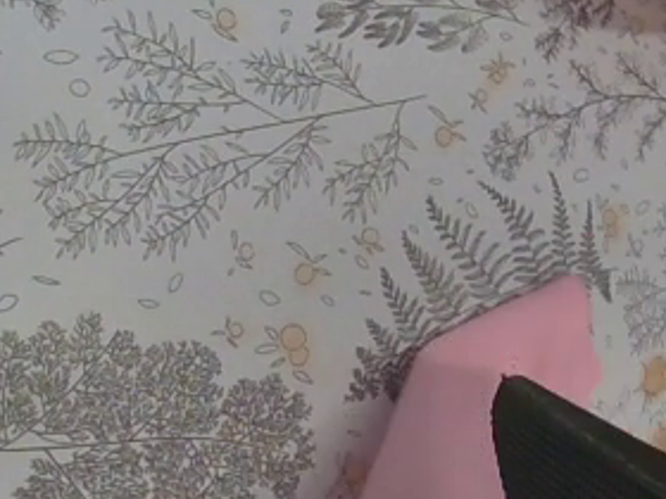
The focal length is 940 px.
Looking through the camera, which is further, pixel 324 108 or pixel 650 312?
pixel 650 312

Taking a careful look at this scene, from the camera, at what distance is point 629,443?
0.116 m

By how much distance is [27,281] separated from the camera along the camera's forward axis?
0.288 metres

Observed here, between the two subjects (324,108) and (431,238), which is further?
(431,238)

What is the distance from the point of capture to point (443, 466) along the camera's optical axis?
345 mm

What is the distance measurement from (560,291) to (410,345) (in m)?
0.085

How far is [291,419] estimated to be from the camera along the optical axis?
1.133 ft

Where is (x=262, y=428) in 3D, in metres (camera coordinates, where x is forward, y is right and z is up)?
(0.338, -0.026, -0.066)

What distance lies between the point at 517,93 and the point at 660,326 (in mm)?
143

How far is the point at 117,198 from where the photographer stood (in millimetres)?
307

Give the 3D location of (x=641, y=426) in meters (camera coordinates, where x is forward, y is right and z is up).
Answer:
(0.462, 0.147, -0.085)

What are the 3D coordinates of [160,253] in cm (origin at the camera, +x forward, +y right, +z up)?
(31.6, -5.9, -0.1)

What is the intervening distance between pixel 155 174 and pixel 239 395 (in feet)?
0.276

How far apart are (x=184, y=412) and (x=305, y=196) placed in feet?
0.302

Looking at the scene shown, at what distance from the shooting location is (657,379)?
469 millimetres

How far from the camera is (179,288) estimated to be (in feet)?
1.048

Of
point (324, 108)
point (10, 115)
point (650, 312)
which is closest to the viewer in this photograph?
point (10, 115)

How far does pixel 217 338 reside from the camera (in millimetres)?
328

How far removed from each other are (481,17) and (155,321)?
19.4 cm

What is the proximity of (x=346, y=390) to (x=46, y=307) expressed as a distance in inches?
4.86

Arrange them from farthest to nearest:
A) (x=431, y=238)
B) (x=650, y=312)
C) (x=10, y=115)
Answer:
1. (x=650, y=312)
2. (x=431, y=238)
3. (x=10, y=115)

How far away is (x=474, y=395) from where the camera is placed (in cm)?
36.6
